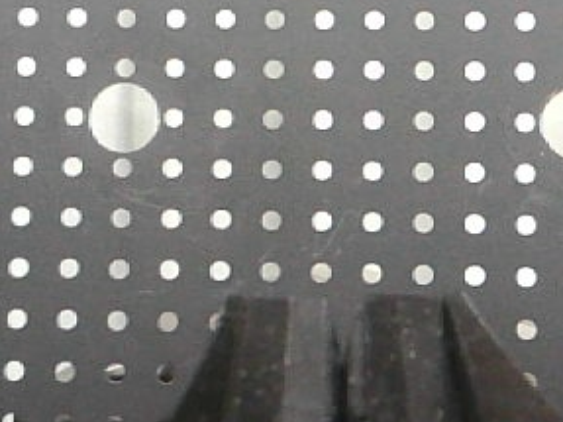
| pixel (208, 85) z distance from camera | 29 cm |
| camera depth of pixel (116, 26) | 30 cm |
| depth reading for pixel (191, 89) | 30 cm |
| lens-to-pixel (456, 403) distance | 10 cm |
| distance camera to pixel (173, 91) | 30 cm |
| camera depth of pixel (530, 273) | 29 cm |
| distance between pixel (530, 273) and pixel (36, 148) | 15 cm |
